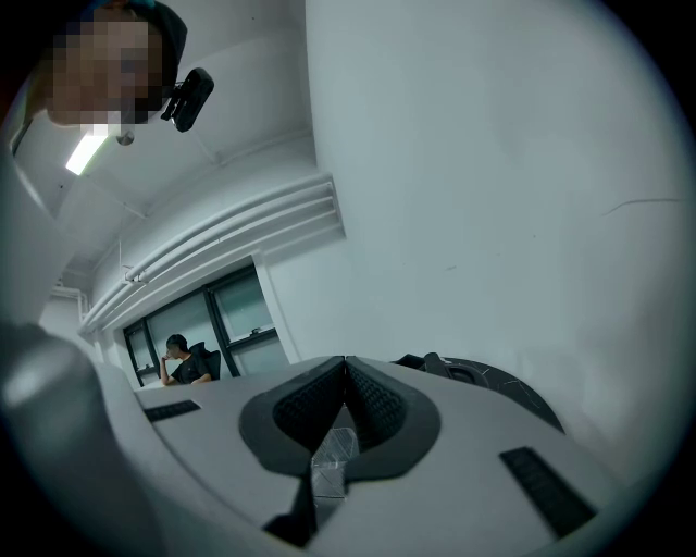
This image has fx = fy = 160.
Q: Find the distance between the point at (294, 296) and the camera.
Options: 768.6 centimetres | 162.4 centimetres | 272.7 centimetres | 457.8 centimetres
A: 162.4 centimetres
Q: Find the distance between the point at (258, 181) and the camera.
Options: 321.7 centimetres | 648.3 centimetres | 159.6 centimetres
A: 159.6 centimetres
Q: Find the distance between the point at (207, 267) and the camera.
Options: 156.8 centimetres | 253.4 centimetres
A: 156.8 centimetres
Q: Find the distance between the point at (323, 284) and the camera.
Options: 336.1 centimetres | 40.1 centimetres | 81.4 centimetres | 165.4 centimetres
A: 165.4 centimetres
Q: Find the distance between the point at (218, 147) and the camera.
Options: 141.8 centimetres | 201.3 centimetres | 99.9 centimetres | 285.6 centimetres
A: 141.8 centimetres
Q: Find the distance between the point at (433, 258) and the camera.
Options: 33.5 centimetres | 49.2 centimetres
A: 49.2 centimetres
